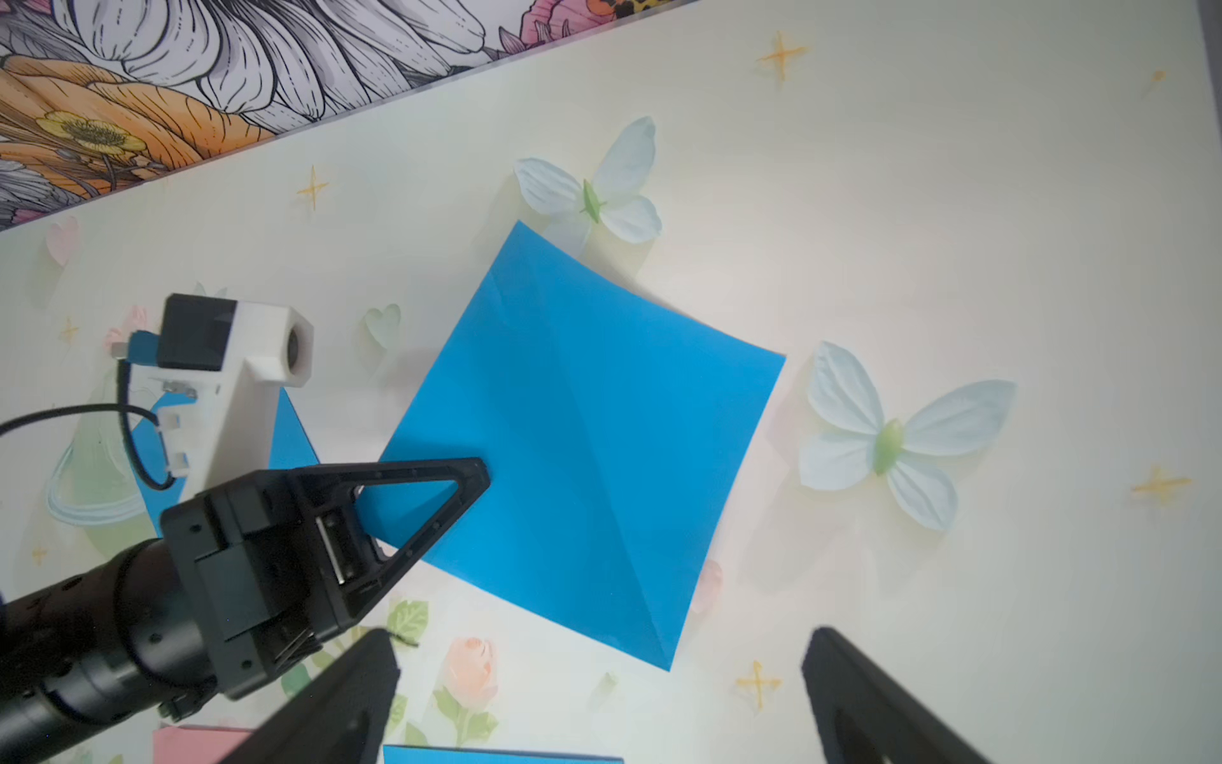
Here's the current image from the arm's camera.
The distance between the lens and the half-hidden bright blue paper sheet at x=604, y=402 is 0.259 m.
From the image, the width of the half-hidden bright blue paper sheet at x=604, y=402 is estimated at 0.188 m.
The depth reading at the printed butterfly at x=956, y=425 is 0.251 m.
